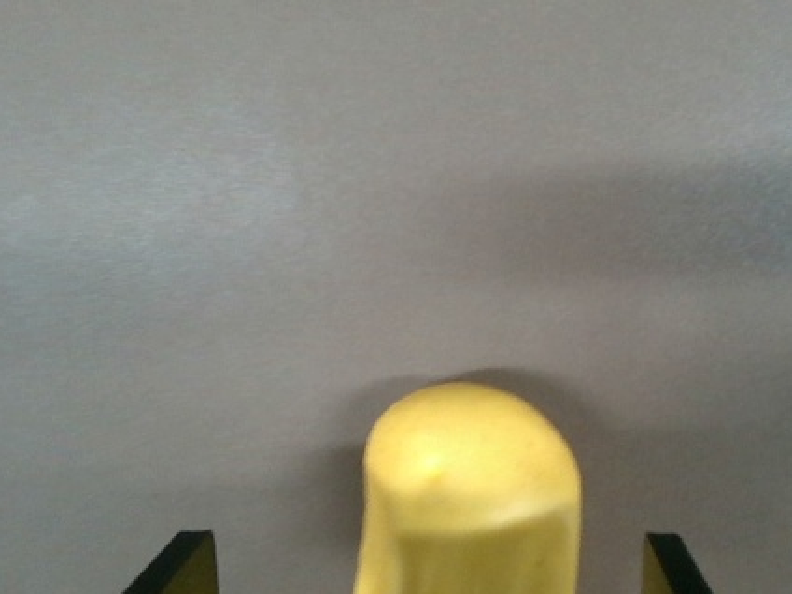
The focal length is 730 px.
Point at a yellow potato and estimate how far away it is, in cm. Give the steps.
Location: (467, 551)
Edge pixels: (358, 560), (576, 572)
Size in pixels = sqrt((576 - 358)**2 + (572 - 560)**2) = 218 px
Physical size ~ 5.0 cm
Distance = focal length * physical size / size in pixels = 730 * 5.0 / 218 = 16.7 cm
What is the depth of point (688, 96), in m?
0.174
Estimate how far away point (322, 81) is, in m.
0.174
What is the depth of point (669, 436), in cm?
18.4
